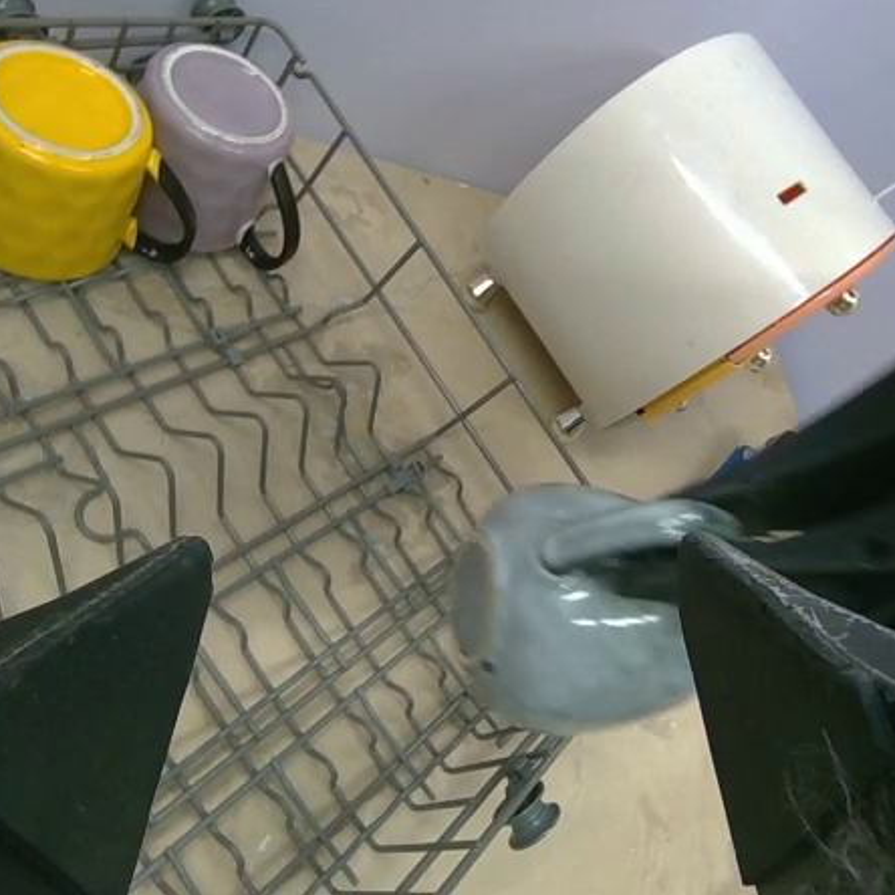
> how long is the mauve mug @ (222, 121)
I'd put the mauve mug @ (222, 121) at 12.8 centimetres.
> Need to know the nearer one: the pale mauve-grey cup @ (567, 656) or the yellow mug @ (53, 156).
The pale mauve-grey cup, by the look of it.
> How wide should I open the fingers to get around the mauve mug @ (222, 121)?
I'd put it at 6.8 centimetres.
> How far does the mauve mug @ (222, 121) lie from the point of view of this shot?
Close to 41.9 centimetres.
